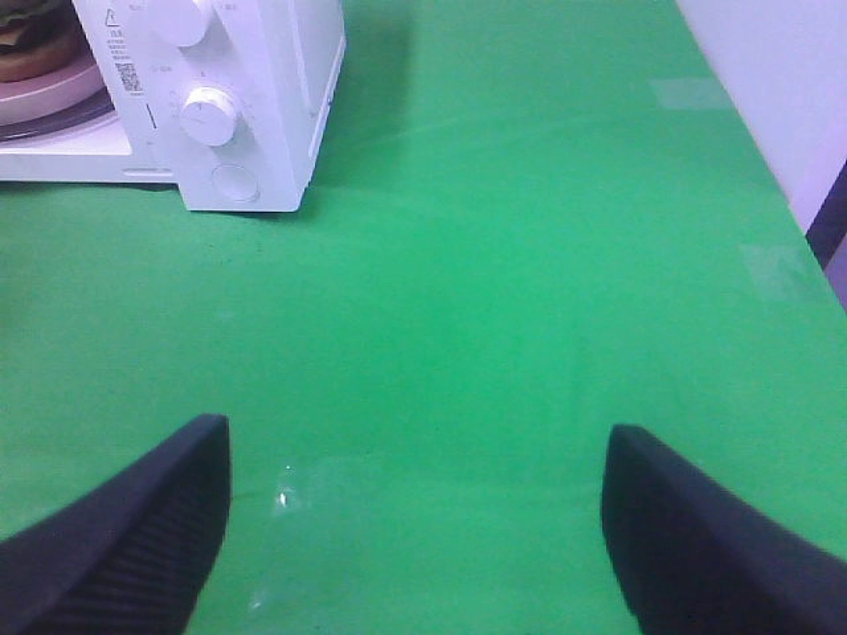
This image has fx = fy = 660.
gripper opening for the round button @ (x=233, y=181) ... 33 millimeters.
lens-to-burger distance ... 606 millimeters.
